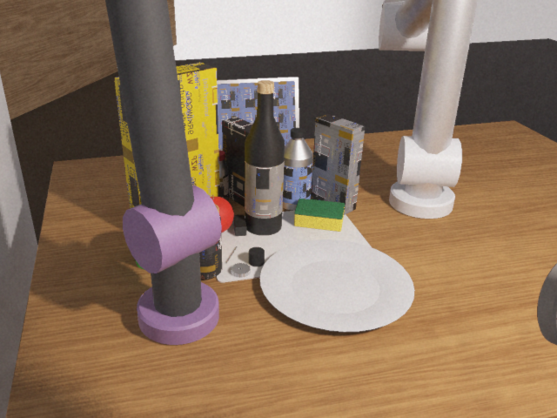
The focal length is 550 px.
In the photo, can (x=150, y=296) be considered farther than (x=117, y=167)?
No

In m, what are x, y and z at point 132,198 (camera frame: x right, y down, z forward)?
(-0.287, -0.020, 1.062)

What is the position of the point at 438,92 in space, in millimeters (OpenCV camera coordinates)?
(307, -224, 1082)

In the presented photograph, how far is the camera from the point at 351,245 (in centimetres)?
105.3

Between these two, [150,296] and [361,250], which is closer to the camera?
[150,296]

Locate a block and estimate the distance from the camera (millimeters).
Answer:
(239, 225), 1090 millimeters

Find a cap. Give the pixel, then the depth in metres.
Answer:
[256,257], 0.994 metres

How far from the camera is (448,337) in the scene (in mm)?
863

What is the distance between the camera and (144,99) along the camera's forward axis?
2.229 ft

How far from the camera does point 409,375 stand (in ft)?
2.589

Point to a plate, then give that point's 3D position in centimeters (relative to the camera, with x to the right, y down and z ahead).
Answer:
(337, 285), at (10.1, 13.2, 95.8)

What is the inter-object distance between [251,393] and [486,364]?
13.58 inches

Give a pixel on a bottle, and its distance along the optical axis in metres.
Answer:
[264, 167], 1.027 metres

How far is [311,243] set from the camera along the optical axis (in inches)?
41.50

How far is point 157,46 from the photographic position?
66.2 cm

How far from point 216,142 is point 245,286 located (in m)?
0.311

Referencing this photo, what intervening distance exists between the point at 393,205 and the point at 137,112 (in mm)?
688

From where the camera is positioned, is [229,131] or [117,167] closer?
[229,131]

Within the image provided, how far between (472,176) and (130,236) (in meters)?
0.916

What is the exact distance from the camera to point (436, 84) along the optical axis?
107.8 centimetres

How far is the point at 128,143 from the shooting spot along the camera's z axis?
39.28 inches
